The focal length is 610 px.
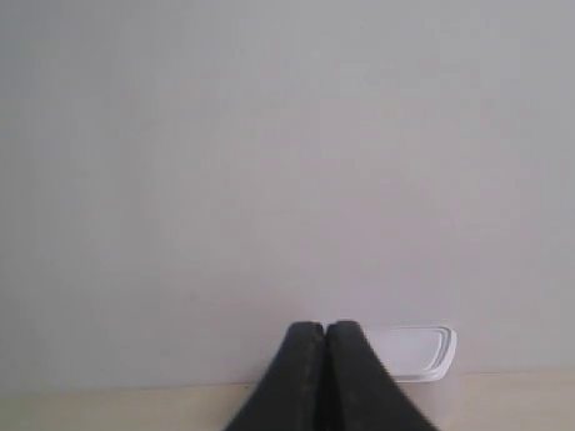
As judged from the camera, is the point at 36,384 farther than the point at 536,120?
Yes

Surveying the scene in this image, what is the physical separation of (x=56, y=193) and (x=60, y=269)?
104 millimetres

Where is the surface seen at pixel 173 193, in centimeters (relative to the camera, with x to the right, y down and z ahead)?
(-13.7, -2.7, 74.7)

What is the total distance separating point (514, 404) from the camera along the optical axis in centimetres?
64.5

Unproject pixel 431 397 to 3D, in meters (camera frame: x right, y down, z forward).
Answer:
(0.147, 0.185, 0.629)

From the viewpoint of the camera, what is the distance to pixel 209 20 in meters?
0.66

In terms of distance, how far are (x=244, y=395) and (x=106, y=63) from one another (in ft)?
1.43

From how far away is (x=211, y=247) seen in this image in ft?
2.50

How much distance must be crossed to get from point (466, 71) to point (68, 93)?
1.492 feet

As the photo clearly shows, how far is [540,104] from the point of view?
0.61m

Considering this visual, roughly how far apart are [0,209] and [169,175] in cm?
24.2

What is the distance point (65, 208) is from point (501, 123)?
1.745 feet

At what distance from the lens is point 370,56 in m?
0.64

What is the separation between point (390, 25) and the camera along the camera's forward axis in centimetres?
62.3

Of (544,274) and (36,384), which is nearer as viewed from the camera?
(544,274)

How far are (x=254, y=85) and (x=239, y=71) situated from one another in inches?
0.87

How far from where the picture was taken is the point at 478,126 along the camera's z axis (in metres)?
0.64

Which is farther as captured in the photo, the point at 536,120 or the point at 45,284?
the point at 45,284

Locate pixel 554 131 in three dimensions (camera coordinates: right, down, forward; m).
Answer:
(0.274, -0.086, 0.621)

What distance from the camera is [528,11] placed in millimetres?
589

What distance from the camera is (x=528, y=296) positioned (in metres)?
0.68
